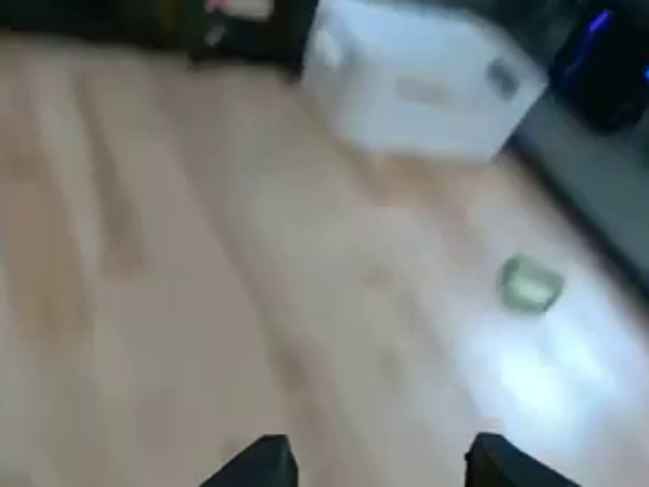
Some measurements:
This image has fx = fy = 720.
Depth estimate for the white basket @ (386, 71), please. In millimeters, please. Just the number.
571
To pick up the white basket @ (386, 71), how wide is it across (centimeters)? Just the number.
20.5
